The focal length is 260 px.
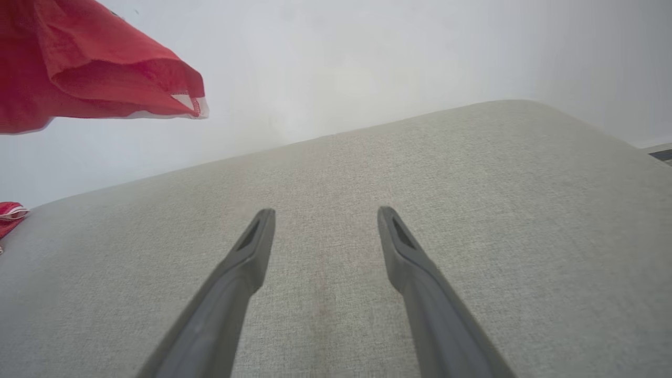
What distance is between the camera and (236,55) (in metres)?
0.48

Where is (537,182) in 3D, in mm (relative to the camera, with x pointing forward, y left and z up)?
(234, -186, 25)

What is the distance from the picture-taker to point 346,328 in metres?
0.17

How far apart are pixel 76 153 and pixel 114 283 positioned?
56.4 centimetres

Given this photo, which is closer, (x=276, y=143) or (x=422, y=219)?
(x=422, y=219)

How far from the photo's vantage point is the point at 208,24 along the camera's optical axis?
1.459 ft

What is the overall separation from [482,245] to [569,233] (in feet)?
0.21

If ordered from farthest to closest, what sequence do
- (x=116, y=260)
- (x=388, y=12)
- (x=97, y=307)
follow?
(x=388, y=12) > (x=116, y=260) > (x=97, y=307)

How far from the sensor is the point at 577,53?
481mm

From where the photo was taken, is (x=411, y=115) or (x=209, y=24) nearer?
(x=209, y=24)

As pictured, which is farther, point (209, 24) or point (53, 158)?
point (53, 158)

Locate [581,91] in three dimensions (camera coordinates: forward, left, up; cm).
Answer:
(52.4, -52.3, 25.1)

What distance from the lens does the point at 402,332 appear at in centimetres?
16.1

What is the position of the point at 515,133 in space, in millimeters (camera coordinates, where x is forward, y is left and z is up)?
(309, -218, 92)

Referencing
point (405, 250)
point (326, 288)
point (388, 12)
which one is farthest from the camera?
point (388, 12)

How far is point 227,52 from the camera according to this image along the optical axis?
47.3 centimetres

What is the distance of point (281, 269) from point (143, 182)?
360 millimetres

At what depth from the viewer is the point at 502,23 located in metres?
0.45

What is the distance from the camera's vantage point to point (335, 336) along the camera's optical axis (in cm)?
16.7

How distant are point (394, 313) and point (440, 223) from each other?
0.09 meters

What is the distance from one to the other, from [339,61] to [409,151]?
28.8cm

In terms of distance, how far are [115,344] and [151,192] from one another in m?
0.24

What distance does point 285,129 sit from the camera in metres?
0.56
